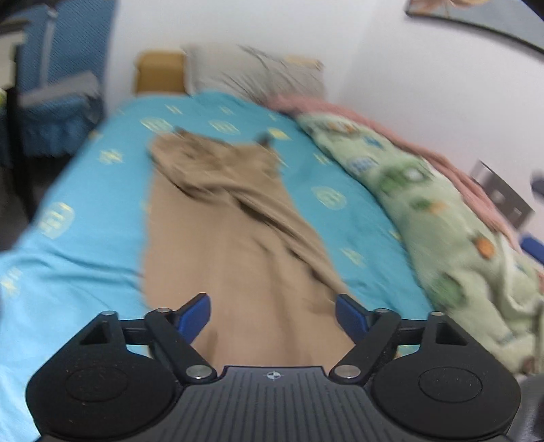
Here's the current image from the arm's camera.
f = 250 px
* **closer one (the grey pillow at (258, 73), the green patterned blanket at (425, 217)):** green patterned blanket
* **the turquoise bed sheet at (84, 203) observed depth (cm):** 31
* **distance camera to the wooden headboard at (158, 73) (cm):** 82
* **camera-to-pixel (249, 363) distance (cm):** 21
